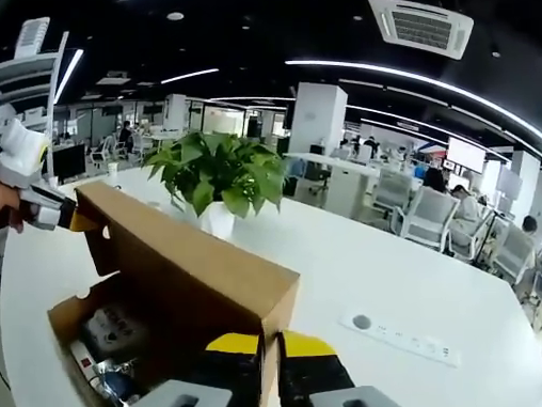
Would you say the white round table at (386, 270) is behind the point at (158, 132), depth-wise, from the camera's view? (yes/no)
no
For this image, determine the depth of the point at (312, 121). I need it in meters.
roughly 5.126 m
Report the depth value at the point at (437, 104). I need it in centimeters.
roughly 373.4 cm
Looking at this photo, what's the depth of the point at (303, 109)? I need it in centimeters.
roughly 515.3 cm
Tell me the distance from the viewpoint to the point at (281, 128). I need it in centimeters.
roughly 574.5 cm
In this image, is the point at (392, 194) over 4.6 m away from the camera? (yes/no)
no
